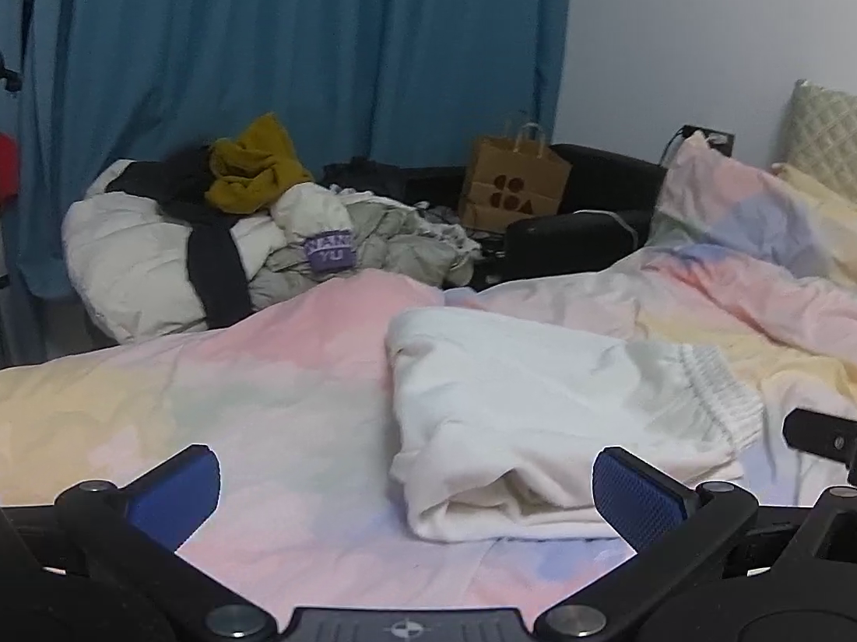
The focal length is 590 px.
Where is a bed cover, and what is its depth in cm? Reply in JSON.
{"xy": [823, 306], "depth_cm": 86.5}
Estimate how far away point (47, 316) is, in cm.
143.3
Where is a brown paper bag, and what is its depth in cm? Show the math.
Location: (516, 179)
Edge pixels: (461, 193), (566, 162)
Size in the image = √((566 - 461)² + (193 - 162)²) = 109 px
Physical size ≈ 33.9 cm
Distance = focal length · physical size / size in the image = 590 · 33.9 / 109 = 183.5 cm
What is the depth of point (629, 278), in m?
1.026
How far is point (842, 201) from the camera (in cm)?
117.9
